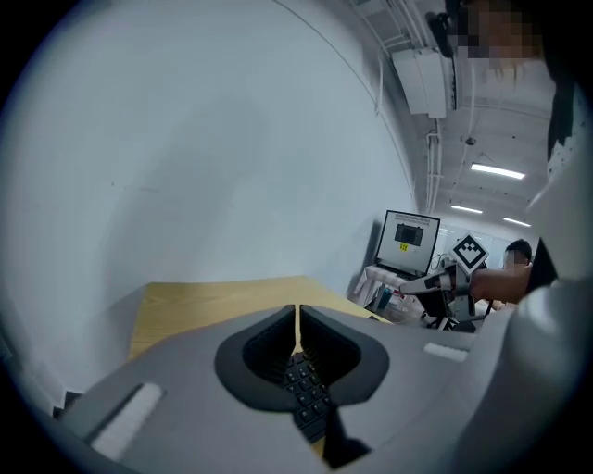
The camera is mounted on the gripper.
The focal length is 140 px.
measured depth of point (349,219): 86 cm.
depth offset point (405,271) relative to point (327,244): 26 cm.
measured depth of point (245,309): 33 cm.
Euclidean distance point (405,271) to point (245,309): 130 cm.
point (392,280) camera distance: 95 cm.
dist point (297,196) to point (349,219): 46 cm.
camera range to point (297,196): 55 cm.
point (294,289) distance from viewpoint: 51 cm.
